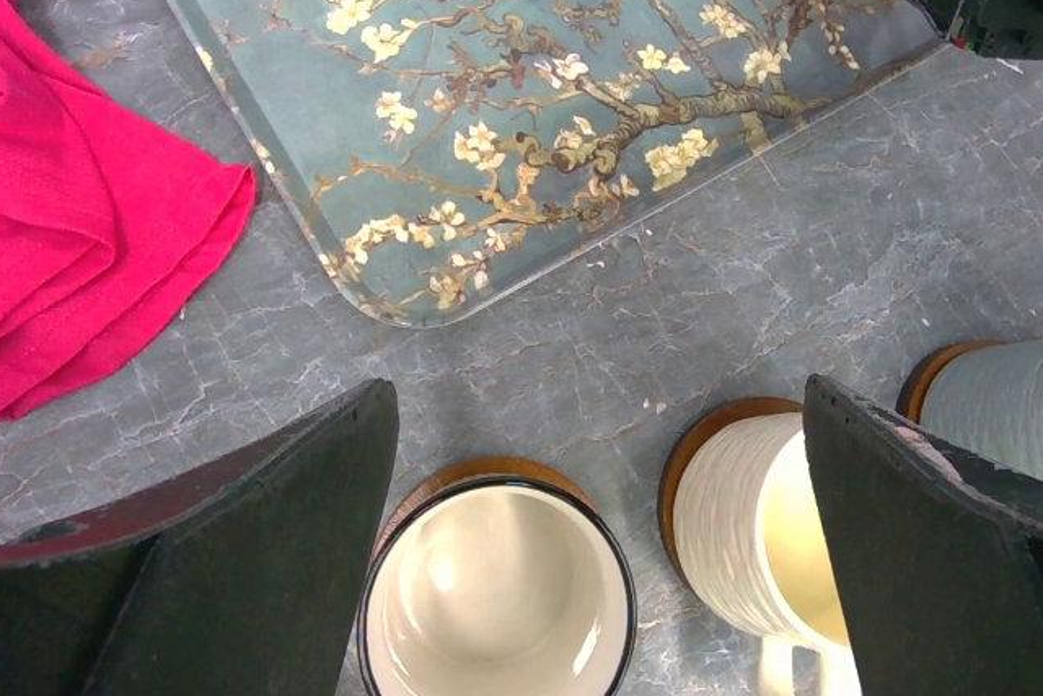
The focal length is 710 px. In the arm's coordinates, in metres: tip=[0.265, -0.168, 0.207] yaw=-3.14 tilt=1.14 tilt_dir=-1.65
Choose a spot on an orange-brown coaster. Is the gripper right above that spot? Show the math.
Orange-brown coaster: at (688, 442)
Spot straight below the gripper: (523, 447)
Gap right in the picture ≈ 0.079 m
Gap up in the picture ≈ 0.003 m
Picture right, in the arm's axes = (cos(yaw), sin(yaw)) = (cos(-3.14), sin(-3.14)) = (-1.000, -0.002)
Picture up, in the arm's axes = (-sin(yaw), cos(yaw)) = (0.002, -1.000)
Move = gap right · picture right + gap up · picture up = 0.079 · (-1.000, -0.002) + 0.003 · (0.002, -1.000) = (-0.079, -0.003) m
Target = tip + move = (0.265, -0.168) + (-0.079, -0.003) = (0.186, -0.171) m
Distance to move = √((-0.079)² + (-0.003)²) = 0.079 m
Lined up (within 0.02 m)? 0.079 ≥ 0.02, so no
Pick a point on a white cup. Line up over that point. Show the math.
White cup: at (501, 618)
Spot straight below the gripper: (523, 447)
Gap right in the picture ≈ -0.009 m
Gap up in the picture ≈ -0.074 m
Picture right, in the arm's axes = (cos(yaw), sin(yaw)) = (cos(-3.14), sin(-3.14)) = (-1.000, -0.002)
Picture up, in the arm's axes = (-sin(yaw), cos(yaw)) = (0.002, -1.000)
Move = gap right · picture right + gap up · picture up = -0.009 · (-1.000, -0.002) + (-0.074) · (0.002, -1.000) = (0.009, 0.074) m
Target = tip + move = (0.265, -0.168) + (0.009, 0.074) = (0.274, -0.094) m
Distance to move = √(0.009² + 0.074²) = 0.075 m
Lined up to begin with (within 0.02 m)? 0.075 ≥ 0.02, so no
